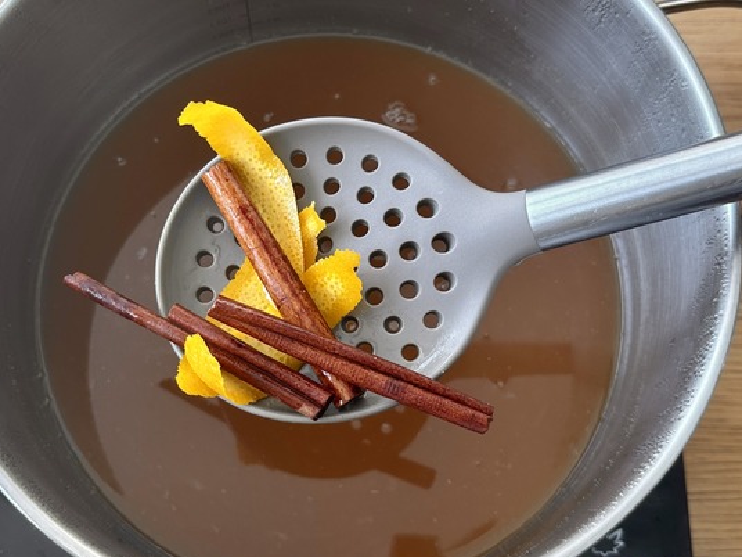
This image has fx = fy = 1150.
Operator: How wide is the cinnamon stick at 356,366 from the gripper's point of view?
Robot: 0.9 cm
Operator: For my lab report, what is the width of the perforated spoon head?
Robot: 9.2 cm
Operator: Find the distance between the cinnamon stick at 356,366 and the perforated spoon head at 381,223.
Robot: 5.0 cm
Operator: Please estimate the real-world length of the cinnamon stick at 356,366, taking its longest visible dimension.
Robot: 8.9 cm
